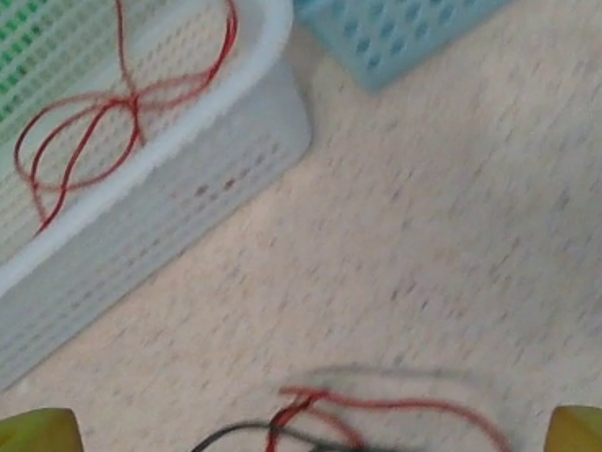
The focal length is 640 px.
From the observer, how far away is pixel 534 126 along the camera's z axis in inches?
12.08

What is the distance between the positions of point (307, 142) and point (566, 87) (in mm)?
137

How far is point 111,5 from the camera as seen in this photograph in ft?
1.519

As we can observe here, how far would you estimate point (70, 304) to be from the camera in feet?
1.175

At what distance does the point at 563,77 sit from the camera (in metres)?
0.309

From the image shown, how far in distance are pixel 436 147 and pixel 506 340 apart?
0.349ft

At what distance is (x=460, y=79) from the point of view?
1.110 feet

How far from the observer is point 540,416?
0.256 m

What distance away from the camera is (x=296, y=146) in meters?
0.350

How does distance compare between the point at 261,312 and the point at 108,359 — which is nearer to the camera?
the point at 261,312

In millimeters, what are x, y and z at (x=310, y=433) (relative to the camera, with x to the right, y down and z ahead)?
(5, 97, 301)

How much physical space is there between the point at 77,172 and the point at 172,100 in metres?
0.091

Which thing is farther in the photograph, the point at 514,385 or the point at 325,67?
the point at 325,67

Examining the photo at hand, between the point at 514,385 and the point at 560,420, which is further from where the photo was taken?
the point at 514,385

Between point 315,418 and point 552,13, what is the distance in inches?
9.33

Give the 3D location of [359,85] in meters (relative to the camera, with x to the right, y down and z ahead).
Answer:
(0.033, -0.078, 0.354)

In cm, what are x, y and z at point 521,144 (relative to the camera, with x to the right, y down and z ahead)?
(10.6, -3.9, 30.6)

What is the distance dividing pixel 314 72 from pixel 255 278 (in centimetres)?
13.4

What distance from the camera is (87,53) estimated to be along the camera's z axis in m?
0.478

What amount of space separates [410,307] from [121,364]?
6.99 inches

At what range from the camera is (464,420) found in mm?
270

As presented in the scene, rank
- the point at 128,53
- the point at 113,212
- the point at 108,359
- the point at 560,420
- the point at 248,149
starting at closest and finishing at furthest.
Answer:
1. the point at 560,420
2. the point at 113,212
3. the point at 248,149
4. the point at 108,359
5. the point at 128,53

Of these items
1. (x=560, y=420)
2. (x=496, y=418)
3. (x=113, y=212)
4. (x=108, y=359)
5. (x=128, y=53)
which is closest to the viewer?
(x=560, y=420)
